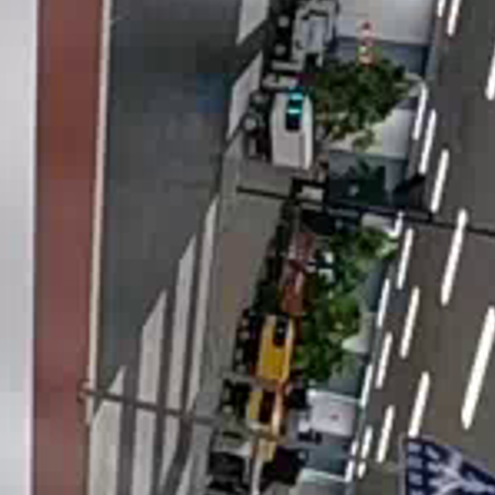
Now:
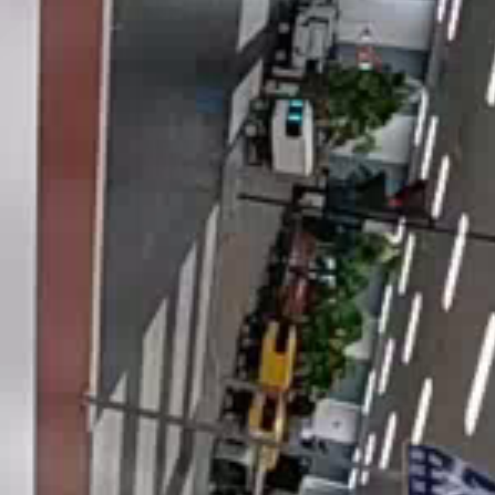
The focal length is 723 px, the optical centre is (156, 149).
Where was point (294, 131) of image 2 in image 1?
[293, 125]
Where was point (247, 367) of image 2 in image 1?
[245, 360]
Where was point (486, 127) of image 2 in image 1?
[486, 123]
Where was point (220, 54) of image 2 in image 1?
[220, 47]
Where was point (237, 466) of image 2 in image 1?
[235, 459]
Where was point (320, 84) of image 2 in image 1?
[319, 78]
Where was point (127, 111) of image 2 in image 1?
[127, 104]
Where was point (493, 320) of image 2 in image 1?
[490, 315]
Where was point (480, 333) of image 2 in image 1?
[477, 329]
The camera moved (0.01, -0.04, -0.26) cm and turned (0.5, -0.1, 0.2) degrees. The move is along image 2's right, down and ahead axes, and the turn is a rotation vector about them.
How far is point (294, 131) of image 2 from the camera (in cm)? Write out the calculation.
In image 1: (293, 125)
Lens distortion: small
With the camera's turn undone = (293, 125) rotated by (-0.5, 0.1, -0.2) degrees = (294, 131)
Parallax in x = 294 - 294 = 0 px, too small to triangulate
Depth ~ 764.9 cm
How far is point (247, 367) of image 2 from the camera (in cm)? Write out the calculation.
In image 1: (245, 360)
Lens distortion: small
With the camera's turn undone = (245, 360) rotated by (-0.5, 0.1, -0.2) degrees = (247, 367)
Parallax in x = 247 - 247 = 0 px, too small to triangulate
Depth ~ 996.9 cm
